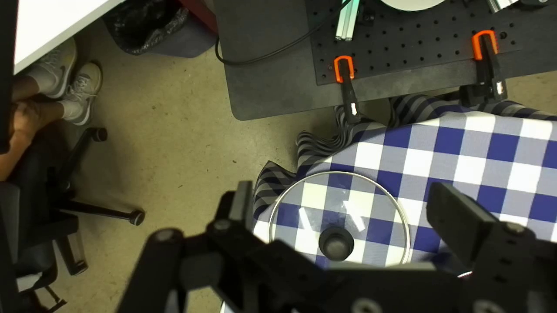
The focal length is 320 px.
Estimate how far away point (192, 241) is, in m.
0.113
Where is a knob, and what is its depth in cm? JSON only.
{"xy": [336, 243], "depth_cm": 53.4}
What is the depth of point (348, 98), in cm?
53.9
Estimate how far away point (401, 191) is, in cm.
55.1
